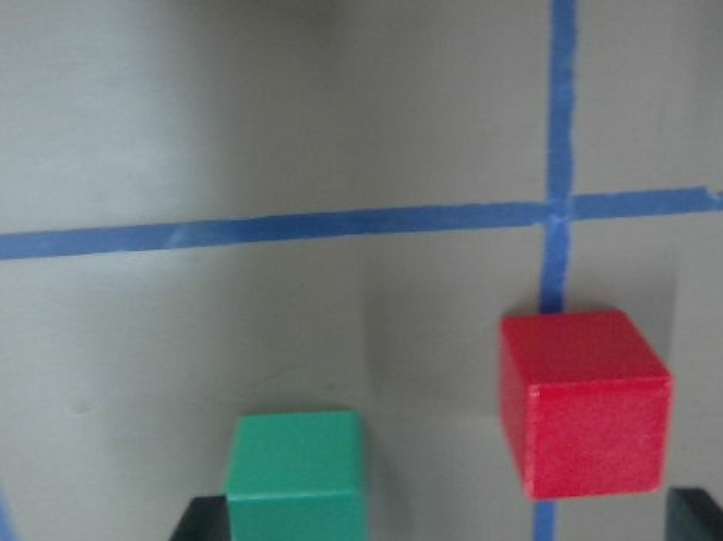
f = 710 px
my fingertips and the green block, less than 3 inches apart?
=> Nope.
